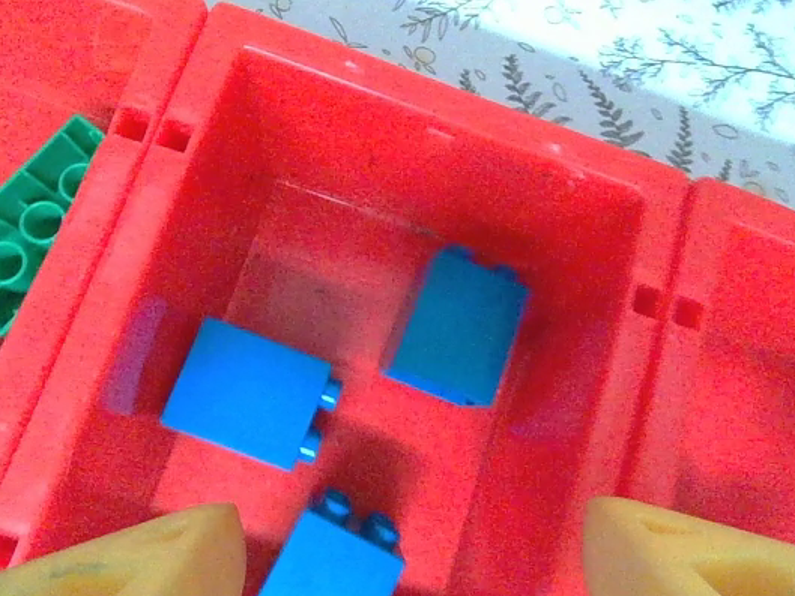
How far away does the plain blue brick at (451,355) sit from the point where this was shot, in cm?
17.1

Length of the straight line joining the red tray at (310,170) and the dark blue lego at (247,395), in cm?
7.3

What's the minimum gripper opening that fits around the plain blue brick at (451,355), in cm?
3.0

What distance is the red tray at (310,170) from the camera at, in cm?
18.7

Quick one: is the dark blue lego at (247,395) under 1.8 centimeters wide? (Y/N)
N

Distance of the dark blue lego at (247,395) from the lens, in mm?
162

